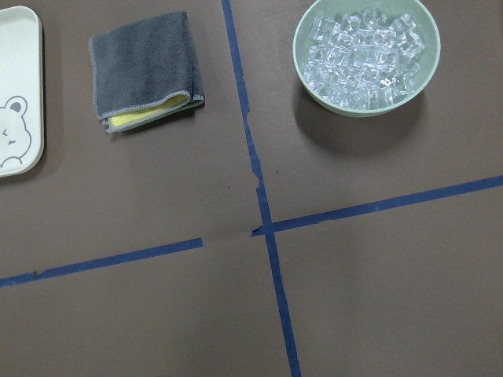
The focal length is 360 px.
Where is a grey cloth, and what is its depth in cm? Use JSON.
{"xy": [144, 59], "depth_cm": 42.0}
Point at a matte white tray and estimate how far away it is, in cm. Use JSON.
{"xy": [21, 93], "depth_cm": 44.9}
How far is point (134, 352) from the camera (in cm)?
37.7
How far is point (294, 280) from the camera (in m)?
0.367
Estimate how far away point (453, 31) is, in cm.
39.0
